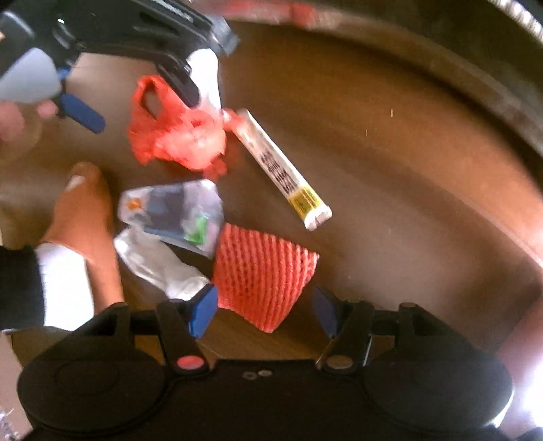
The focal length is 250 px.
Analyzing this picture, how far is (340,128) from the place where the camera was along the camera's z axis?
0.24 m

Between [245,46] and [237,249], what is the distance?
0.25 meters

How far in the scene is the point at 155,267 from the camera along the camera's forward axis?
0.26m

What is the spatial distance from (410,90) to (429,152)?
0.08m

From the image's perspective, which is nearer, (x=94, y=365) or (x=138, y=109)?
(x=94, y=365)

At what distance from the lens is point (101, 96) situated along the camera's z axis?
324mm

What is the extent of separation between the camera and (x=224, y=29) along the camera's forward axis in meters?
0.24

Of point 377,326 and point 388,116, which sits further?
point 388,116

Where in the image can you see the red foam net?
(261,275)

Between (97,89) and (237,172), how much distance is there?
34.7 cm

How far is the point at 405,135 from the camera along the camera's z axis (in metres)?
0.22

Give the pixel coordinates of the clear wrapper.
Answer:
[176,214]

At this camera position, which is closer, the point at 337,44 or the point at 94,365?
the point at 94,365

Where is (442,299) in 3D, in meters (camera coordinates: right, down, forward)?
(0.184, 0.073, 0.211)

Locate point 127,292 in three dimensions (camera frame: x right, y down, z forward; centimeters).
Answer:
(-18.9, 8.5, 29.7)

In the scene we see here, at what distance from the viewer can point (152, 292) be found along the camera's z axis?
28.7 centimetres

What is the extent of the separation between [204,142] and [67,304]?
0.26m

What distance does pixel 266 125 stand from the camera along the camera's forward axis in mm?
255

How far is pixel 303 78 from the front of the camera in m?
0.24
